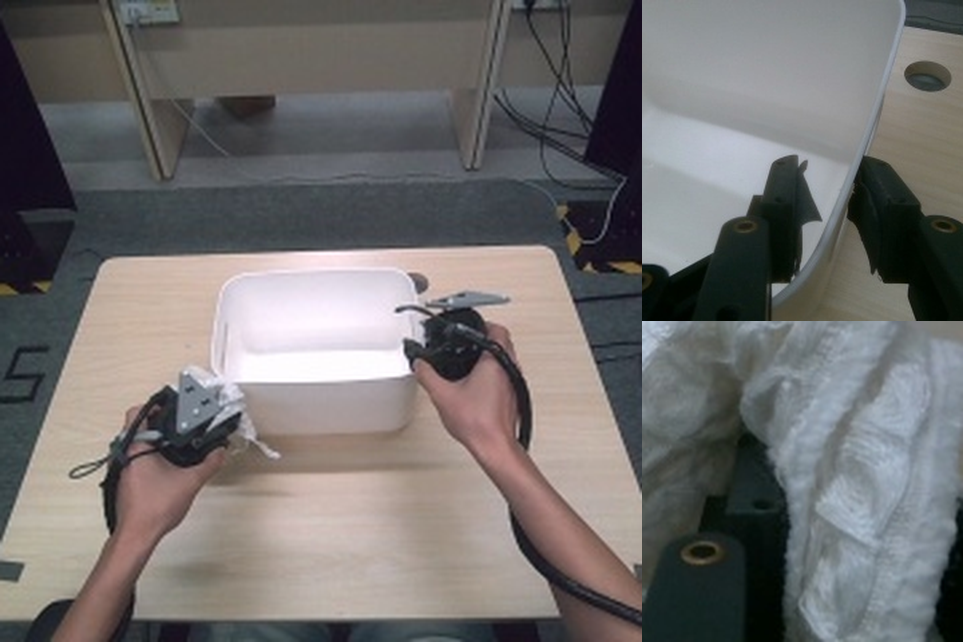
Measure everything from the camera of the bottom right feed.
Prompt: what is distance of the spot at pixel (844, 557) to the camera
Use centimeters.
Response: 7.4 centimeters, roughly.

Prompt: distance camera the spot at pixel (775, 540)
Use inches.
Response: About 3.2 inches.

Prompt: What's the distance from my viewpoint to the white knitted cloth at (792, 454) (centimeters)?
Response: The depth is 8.0 centimeters.

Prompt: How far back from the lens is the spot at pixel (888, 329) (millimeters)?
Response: Around 75 millimeters.

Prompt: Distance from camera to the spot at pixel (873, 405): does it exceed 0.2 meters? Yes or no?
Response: No.

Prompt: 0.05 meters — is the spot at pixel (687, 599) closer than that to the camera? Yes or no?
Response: No.

